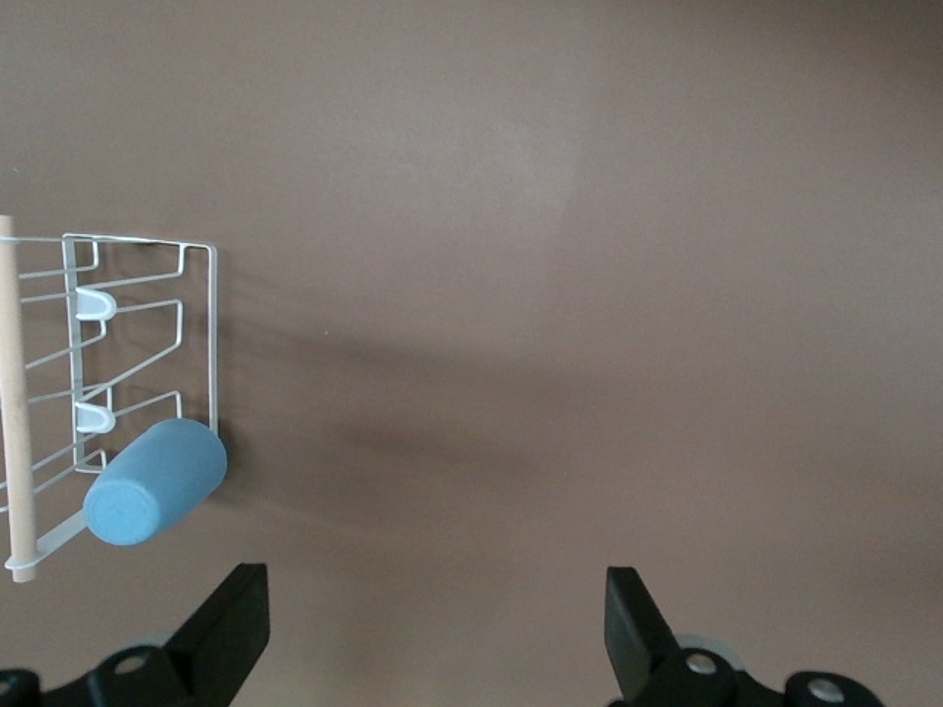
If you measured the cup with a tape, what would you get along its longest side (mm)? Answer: 126 millimetres.
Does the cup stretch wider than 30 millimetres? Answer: Yep.
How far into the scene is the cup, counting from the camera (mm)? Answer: 421 millimetres.
